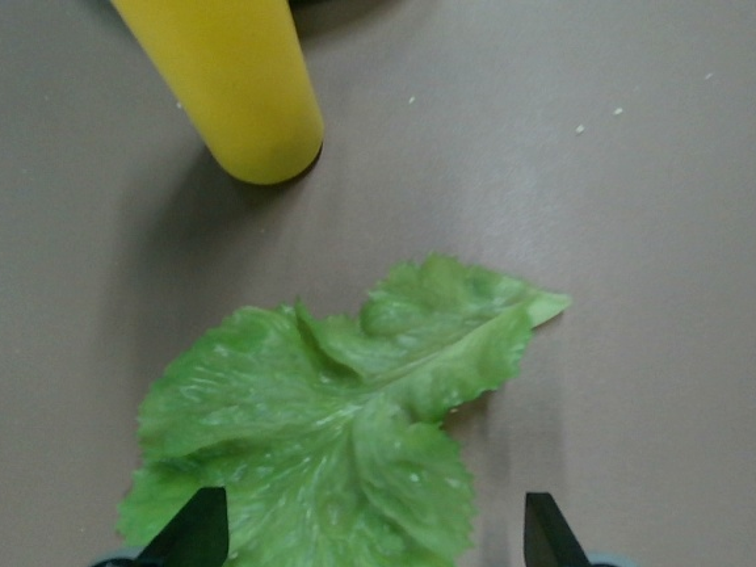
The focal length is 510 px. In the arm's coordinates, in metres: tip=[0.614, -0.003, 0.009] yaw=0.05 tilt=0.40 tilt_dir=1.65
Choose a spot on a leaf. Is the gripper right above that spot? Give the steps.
Leaf: pixel (293, 410)
Where the gripper would land: (380, 502)
Error right in the picture ≈ -0.029 m
Error up in the picture ≈ 0.029 m
Picture right, in the arm's axes = (cos(yaw), sin(yaw)) = (cos(0.05), sin(0.05)) = (0.999, 0.050)
Picture up, in the arm's axes = (-sin(yaw), cos(yaw)) = (-0.050, 0.999)
Move = error right × picture right + error up × picture up = -0.029 × (0.999, 0.050) + 0.029 × (-0.050, 0.999) = (-0.030, 0.028) m
New position = tip + move = (0.614, -0.003) + (-0.030, 0.028) = (0.584, 0.025) m
Length of the move = √((-0.030)² + 0.028²) = 0.041 m
Lined up (within 0.02 m)? 0.041 ≥ 0.02, so no
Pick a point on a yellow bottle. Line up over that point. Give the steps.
Yellow bottle: pixel (229, 55)
Where the gripper would land: (380, 502)
Error right in the picture ≈ -0.041 m
Error up in the picture ≈ 0.127 m
Picture right, in the arm's axes = (cos(yaw), sin(yaw)) = (cos(0.05), sin(0.05)) = (0.999, 0.050)
Picture up, in the arm's axes = (-sin(yaw), cos(yaw)) = (-0.050, 0.999)
Move = error right × picture right + error up × picture up = -0.041 × (0.999, 0.050) + 0.127 × (-0.050, 0.999) = (-0.047, 0.125) m
New position = tip + move = (0.614, -0.003) + (-0.047, 0.125) = (0.567, 0.122) m
Length of the move = √((-0.047)² + 0.125²) = 0.134 m
Lined up before moving (within 0.02 m)? 0.134 ≥ 0.02, so no
